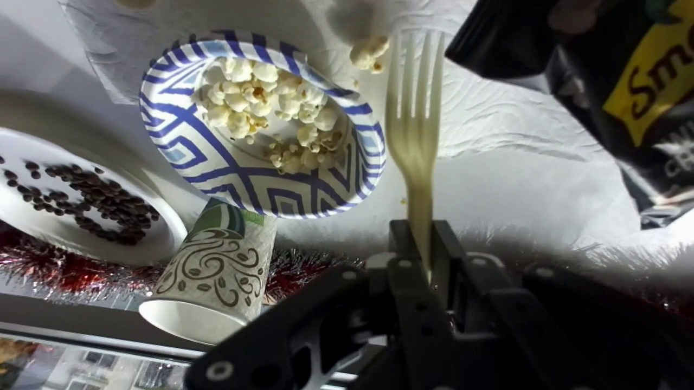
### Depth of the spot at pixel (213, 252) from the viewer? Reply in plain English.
The range from the camera to the spot at pixel (213, 252) is 28 centimeters.

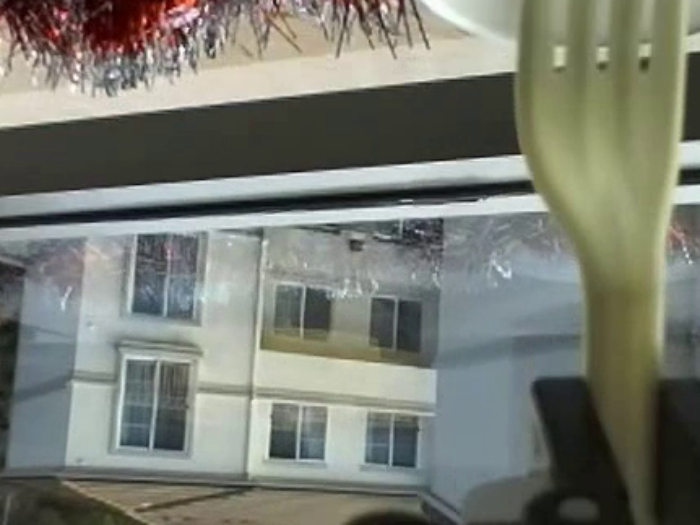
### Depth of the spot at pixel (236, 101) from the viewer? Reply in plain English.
The range from the camera to the spot at pixel (236, 101) is 68 centimeters.

